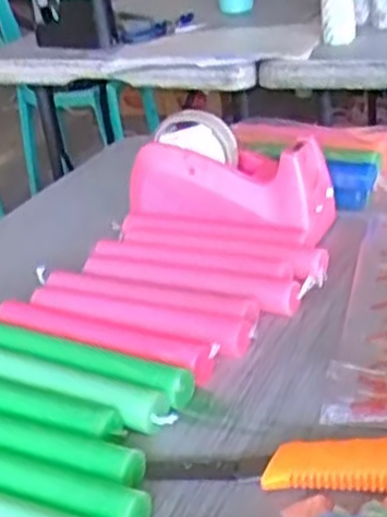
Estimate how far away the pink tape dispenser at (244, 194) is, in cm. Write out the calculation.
Endpoints: (133, 164), (335, 200)
True span ≈ 19.7 cm
Span in the image = √((335 − 133)² + (200 − 164)²) = 205 px
Focal length ≈ 810 px
Distance = focal length × true span ÷ span in the image = 810 × 19.7 ÷ 205 = 77.8 cm
